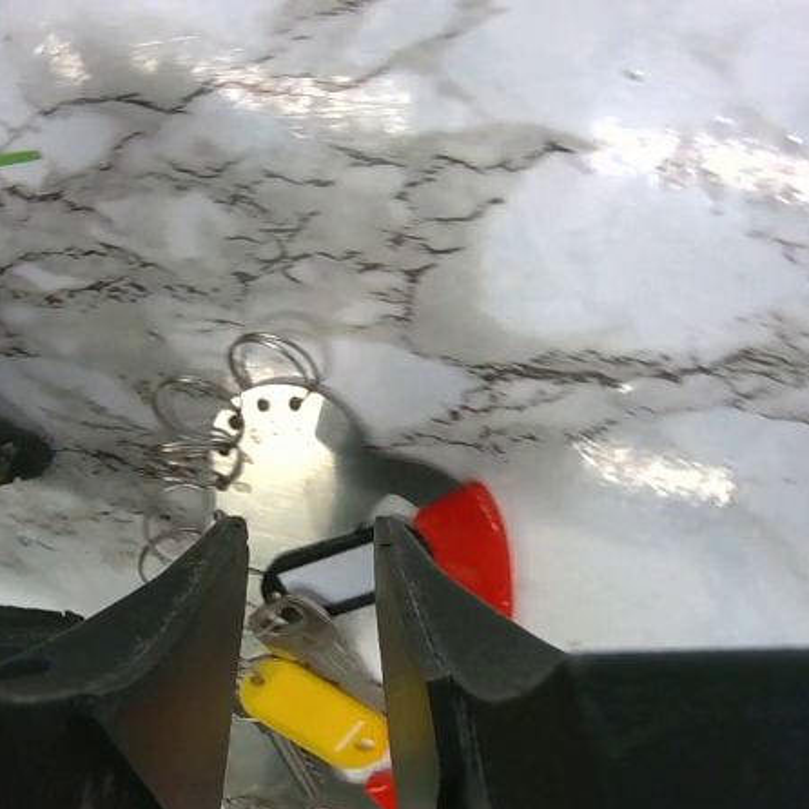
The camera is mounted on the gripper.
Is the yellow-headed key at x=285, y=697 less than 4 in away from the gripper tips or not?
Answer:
yes
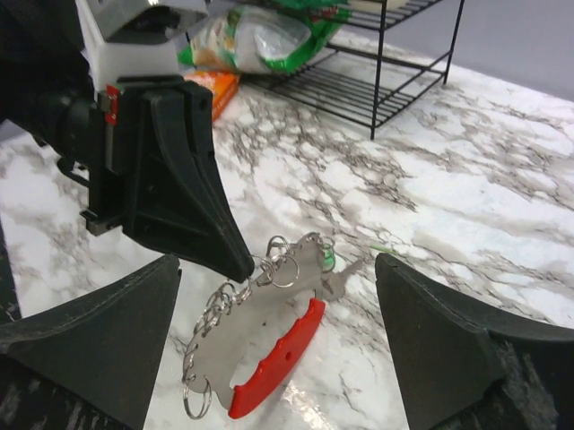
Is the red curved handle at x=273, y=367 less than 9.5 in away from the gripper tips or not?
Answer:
yes
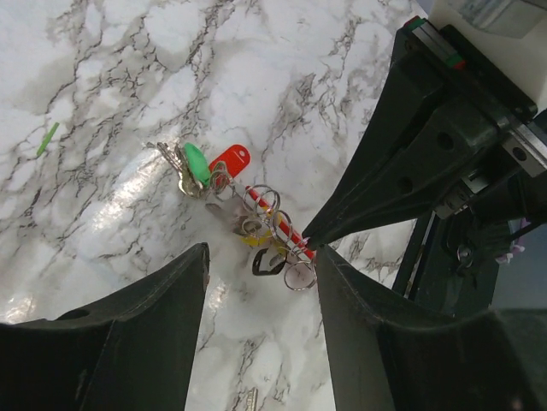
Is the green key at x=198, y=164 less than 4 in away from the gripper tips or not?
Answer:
no
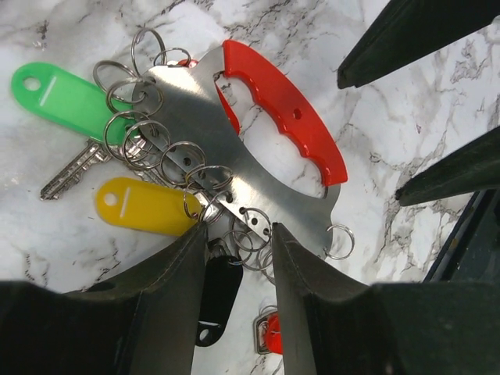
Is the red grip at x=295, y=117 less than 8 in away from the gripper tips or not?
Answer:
yes
